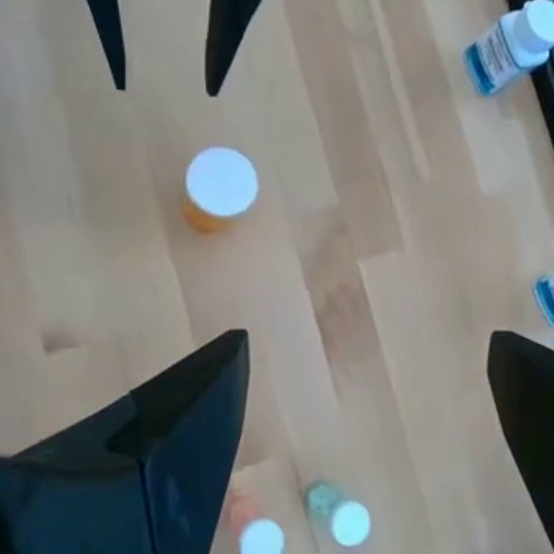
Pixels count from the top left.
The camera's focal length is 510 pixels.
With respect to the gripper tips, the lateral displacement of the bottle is three inches to the left.
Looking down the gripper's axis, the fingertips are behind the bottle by nine inches.
